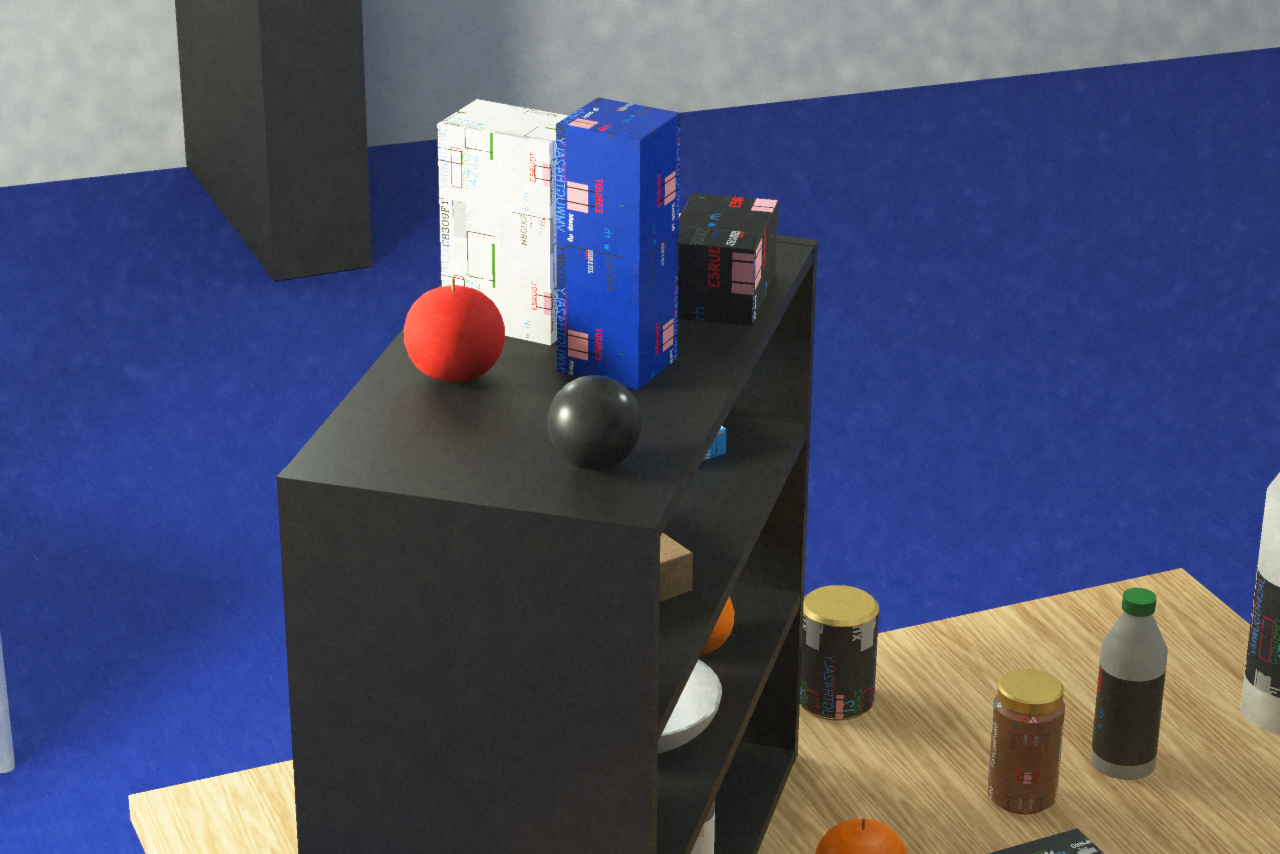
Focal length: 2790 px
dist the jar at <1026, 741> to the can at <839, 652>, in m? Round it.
0.2
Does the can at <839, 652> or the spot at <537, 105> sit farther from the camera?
spot at <537, 105>
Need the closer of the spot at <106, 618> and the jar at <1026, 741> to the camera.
jar at <1026, 741>
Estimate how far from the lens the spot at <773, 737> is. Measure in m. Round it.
2.6
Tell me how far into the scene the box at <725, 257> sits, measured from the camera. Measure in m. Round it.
2.2
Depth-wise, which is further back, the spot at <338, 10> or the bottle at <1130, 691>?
spot at <338, 10>
